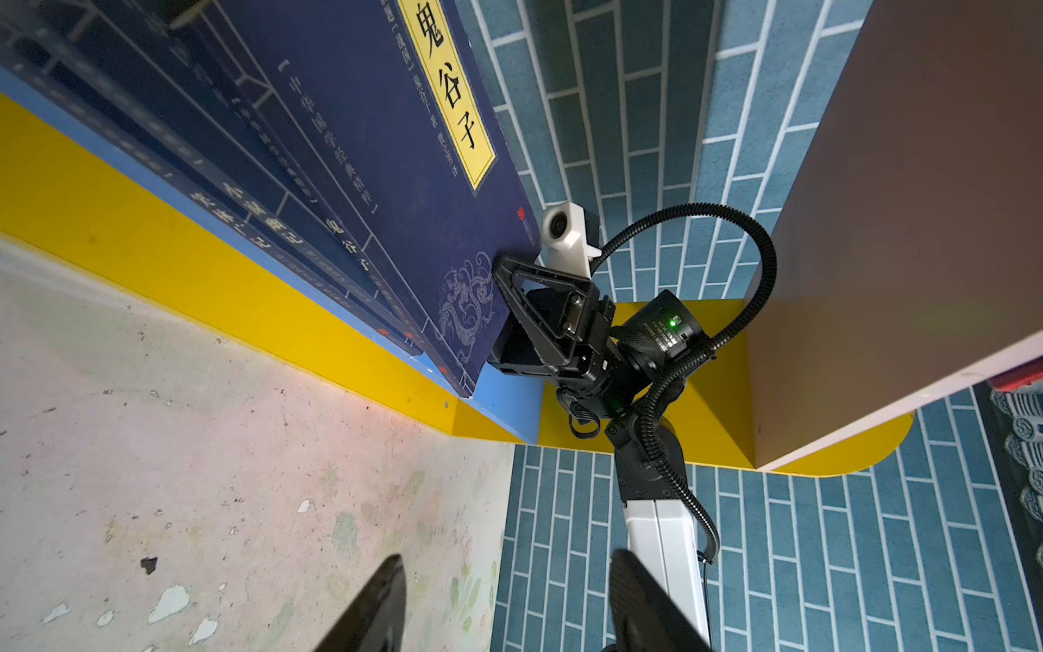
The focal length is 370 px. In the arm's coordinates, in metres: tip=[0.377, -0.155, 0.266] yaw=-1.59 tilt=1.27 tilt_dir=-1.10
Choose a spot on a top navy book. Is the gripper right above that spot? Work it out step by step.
Top navy book: pixel (389, 130)
Spot straight below the gripper: (29, 462)
Gap right in the image ≈ 0.029 m
Gap up in the image ≈ 0.130 m
Image right, in the arm's axes = (cos(yaw), sin(yaw)) = (cos(-1.59), sin(-1.59)) = (-0.019, -1.000)
Image up, in the arm's axes = (-sin(yaw), cos(yaw)) = (1.000, -0.019)
Move = gap right * image right + gap up * image up = 0.029 * (-0.019, -1.000) + 0.130 * (1.000, -0.019) = (0.129, -0.031) m
New position = tip + move = (0.377, -0.155) + (0.129, -0.031) = (0.506, -0.186) m
Length of the move = sqrt(0.129^2 + (-0.031)^2) = 0.133 m
Lined up (within 0.02 m)? 0.133 >= 0.02, so no
